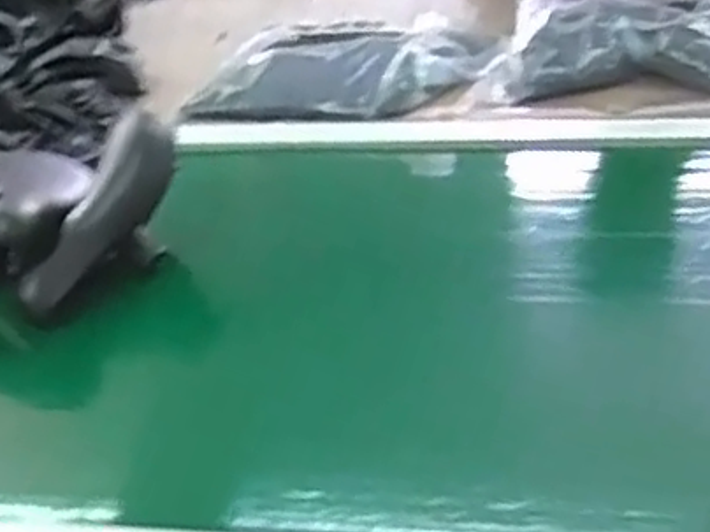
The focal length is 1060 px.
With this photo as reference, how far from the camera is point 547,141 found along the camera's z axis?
37.97 inches

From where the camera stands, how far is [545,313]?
4.898 ft

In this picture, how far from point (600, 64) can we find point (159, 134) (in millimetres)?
429

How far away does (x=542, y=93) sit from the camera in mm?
1022

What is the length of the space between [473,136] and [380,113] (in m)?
0.101

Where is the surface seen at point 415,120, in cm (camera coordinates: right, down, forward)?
(5.9, -13.9, 103.1)

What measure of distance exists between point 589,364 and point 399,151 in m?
0.568

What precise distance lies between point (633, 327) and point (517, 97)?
513mm

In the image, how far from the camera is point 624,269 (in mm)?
1416

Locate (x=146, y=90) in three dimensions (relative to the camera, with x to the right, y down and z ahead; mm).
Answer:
(-215, -181, 1140)

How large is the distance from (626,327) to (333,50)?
0.606m

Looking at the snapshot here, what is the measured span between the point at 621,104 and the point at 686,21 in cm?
10.1

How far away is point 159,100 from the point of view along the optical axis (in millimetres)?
1139

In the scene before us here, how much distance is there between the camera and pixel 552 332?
1.492 meters

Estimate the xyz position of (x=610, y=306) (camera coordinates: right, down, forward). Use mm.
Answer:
(349, 55, 1432)

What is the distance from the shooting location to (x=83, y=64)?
3.676 feet

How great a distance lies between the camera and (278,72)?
105.9 centimetres

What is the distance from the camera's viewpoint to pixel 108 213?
0.818 metres
